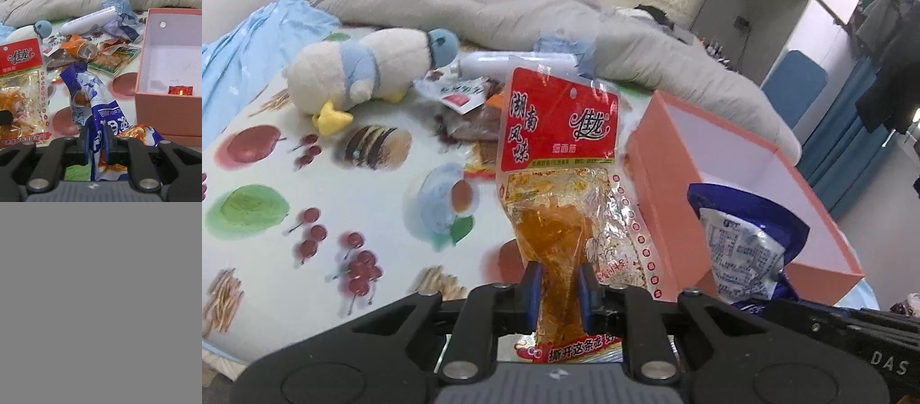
1. How far does pixel (187,22) sit from the white tube near (89,22)?
A: 33.0 centimetres
B: 68.9 centimetres
A
2. Determine the distance from pixel (38,86) to pixel (19,1).
A: 28.4 centimetres
B: 15.2 centimetres
C: 53.3 centimetres
D: 99.7 centimetres
D
3. Could you tell me how far apart pixel (169,161) and pixel (140,84) really are?
A: 20.8 centimetres
B: 55.3 centimetres
C: 90.0 centimetres
D: 33.9 centimetres
A
